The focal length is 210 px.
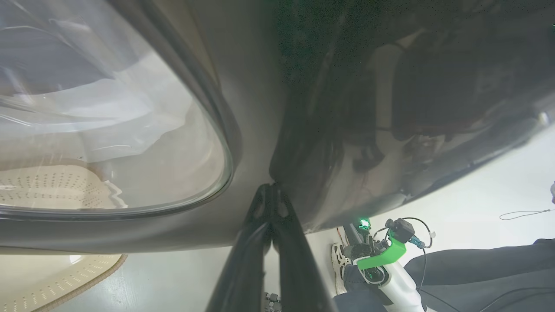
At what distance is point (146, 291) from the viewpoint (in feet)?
1.53

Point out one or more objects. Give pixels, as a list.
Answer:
- glass (109,108)

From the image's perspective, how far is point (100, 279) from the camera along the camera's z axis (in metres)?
0.41

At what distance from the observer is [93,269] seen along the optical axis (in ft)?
1.39

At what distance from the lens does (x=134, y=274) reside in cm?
46.6

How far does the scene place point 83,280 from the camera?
405 millimetres
